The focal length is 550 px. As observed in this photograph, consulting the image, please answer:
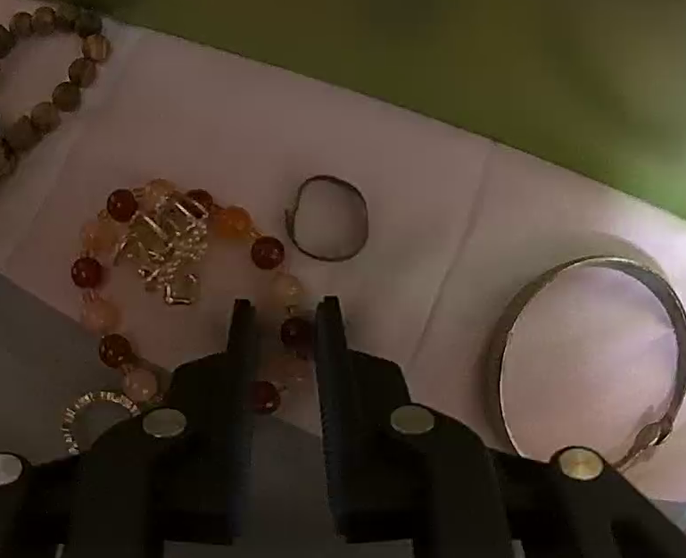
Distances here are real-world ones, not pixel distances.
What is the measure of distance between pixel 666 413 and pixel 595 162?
0.233 feet

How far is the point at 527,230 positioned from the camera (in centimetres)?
13.2

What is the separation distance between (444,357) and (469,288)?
17 mm

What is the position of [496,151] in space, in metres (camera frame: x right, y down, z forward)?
(0.040, -0.031, 0.134)

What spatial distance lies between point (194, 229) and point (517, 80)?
0.080 m

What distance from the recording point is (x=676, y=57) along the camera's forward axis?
78mm

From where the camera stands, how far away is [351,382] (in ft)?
0.301

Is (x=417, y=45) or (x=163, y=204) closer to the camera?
(x=417, y=45)

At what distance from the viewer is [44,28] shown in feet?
0.414

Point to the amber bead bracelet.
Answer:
(120,212)

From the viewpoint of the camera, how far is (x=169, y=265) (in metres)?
0.124

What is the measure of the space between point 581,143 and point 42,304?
13.5 cm

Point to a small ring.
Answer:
(332,219)

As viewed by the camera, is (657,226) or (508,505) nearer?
(508,505)

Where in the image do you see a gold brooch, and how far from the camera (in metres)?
(165, 248), 0.124 metres

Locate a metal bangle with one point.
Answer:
[593,355]

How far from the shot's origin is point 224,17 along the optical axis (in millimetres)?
115

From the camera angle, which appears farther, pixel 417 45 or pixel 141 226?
pixel 141 226

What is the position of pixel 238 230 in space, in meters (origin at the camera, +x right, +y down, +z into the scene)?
(-0.024, -0.011, 0.125)

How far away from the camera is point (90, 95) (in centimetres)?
12.8

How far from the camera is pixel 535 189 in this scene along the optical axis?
13.3 centimetres
